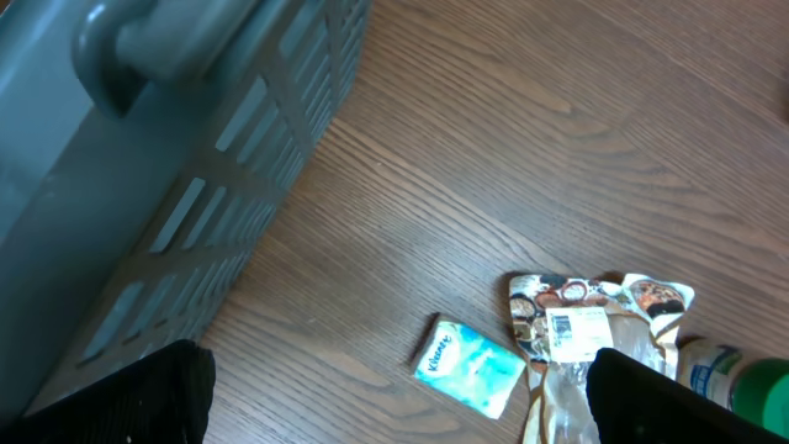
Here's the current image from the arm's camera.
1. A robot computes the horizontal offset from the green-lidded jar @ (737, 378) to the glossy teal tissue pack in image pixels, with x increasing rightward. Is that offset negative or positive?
negative
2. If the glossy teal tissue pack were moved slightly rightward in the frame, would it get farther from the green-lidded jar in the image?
no
